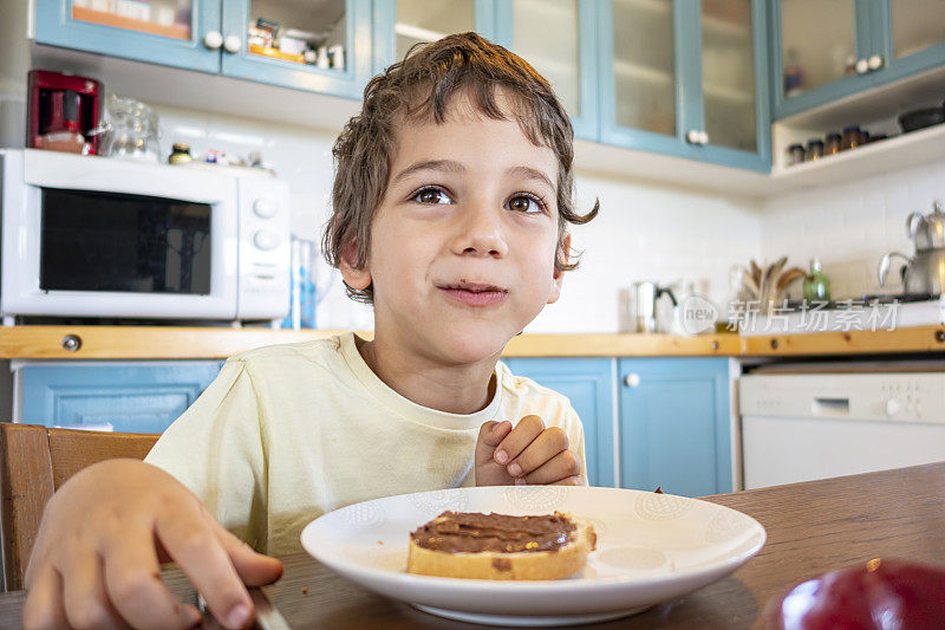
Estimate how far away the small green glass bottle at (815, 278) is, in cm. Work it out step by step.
Endpoints: (814, 258), (817, 302)
Actual size ≈ 18.7 cm
Size in pixels = √((817 - 814)² + (302 - 258)²) = 44 px
Focal length ≈ 690 px
Distance from the camera = focal length × actual size / size in pixels = 690 × 18.7 / 44 = 293.2 cm
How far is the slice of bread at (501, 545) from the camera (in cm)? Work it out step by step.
Endpoints: (408, 545), (596, 547)
Actual size ≈ 9.4 cm
Size in pixels = √((596 - 408)² + (547 - 545)²) = 188 px
Distance from the camera = focal length × actual size / size in pixels = 690 × 9.4 / 188 = 34.5 cm
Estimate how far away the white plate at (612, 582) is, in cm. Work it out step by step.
Endpoints: (300, 538), (767, 538)
Actual size ≈ 26.6 cm
Size in pixels = 767 - 300 = 467 px
Distance from the camera = focal length × actual size / size in pixels = 690 × 26.6 / 467 = 39.3 cm
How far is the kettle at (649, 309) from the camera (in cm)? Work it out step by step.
Endpoints: (648, 281), (648, 333)
Actual size ≈ 21.5 cm
Size in pixels = 333 - 281 = 52 px
Distance from the camera = focal length × actual size / size in pixels = 690 × 21.5 / 52 = 285.3 cm
